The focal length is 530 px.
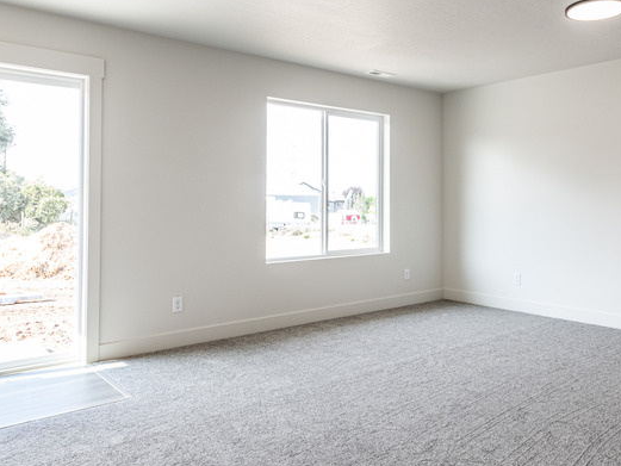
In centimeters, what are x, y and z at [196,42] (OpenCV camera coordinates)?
(-90, -157, 453)

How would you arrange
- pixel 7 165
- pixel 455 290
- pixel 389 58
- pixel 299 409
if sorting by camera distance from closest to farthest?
pixel 299 409, pixel 7 165, pixel 389 58, pixel 455 290

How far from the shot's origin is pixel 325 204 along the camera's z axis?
552cm

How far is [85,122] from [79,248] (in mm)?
930

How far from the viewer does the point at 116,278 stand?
427 centimetres

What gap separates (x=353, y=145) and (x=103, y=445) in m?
3.87

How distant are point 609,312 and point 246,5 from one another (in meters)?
4.04

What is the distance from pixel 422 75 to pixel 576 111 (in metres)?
1.59

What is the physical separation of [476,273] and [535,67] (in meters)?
2.36

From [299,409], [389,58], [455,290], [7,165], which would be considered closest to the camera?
[299,409]

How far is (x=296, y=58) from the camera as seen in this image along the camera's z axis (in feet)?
16.1

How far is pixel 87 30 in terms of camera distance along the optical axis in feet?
13.6

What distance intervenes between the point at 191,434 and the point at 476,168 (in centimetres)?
431

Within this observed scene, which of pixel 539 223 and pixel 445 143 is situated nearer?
pixel 539 223

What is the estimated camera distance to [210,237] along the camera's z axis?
4.70 metres

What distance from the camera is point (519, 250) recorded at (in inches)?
211

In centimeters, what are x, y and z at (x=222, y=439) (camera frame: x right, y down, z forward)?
(-41, 102, 273)

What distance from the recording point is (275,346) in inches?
175

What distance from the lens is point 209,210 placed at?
184 inches

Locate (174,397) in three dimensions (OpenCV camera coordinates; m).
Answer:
(-0.79, 0.99, 3.36)

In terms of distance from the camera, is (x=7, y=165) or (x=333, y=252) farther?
(x=333, y=252)

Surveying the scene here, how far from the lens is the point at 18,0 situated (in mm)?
3784
